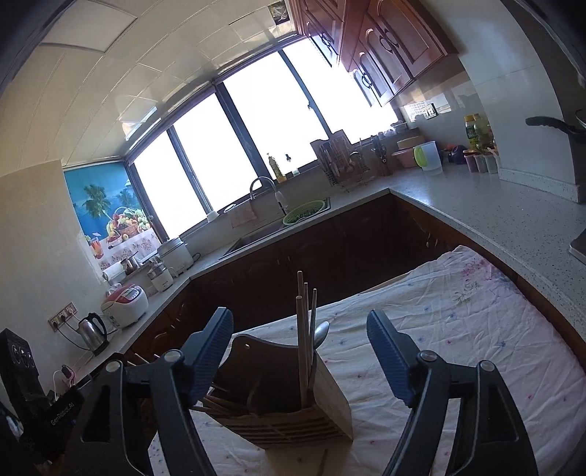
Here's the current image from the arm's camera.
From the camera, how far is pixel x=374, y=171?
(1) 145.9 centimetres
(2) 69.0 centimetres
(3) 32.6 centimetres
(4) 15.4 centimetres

1

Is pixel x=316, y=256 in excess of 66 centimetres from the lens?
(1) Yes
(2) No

1

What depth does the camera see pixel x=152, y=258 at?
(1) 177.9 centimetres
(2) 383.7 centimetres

1

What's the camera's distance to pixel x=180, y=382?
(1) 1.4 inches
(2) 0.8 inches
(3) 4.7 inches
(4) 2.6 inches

4

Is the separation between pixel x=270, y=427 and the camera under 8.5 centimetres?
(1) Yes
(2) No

2

